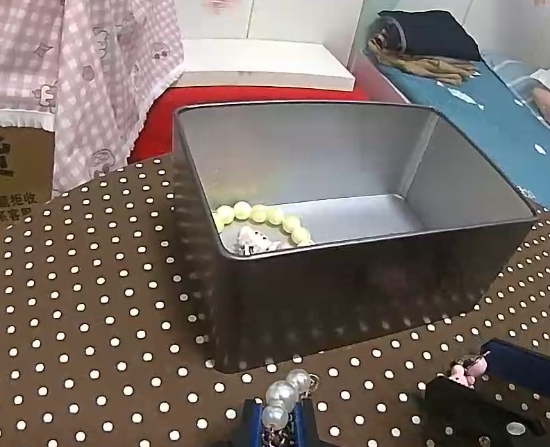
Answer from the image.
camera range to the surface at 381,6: 134 centimeters
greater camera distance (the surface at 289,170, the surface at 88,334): the surface at 289,170
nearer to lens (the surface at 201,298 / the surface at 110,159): the surface at 201,298
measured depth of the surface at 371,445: 15 centimeters
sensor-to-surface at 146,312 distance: 18 centimeters
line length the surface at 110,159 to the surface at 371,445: 64 centimeters
